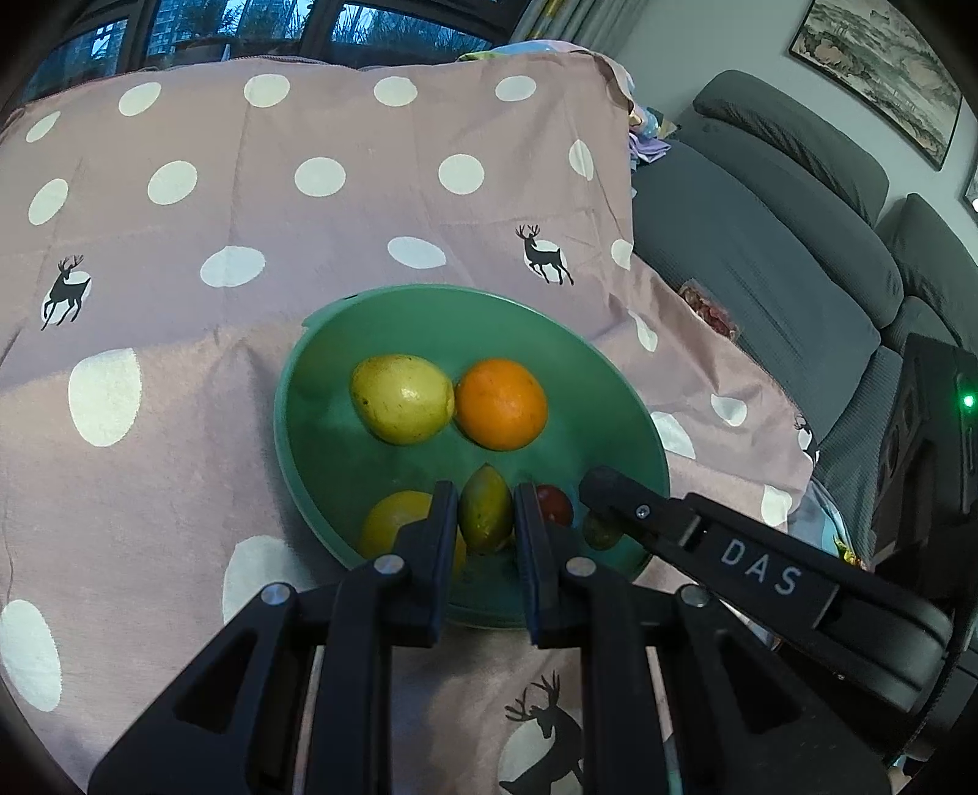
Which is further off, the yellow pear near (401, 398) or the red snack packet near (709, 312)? The red snack packet
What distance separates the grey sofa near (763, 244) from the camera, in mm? 522 millimetres
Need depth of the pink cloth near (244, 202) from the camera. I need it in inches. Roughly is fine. 12 inches
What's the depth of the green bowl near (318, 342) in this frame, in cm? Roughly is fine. 17 centimetres
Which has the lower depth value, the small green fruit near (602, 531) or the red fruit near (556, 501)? The small green fruit
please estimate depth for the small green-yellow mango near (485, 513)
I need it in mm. 117 millimetres
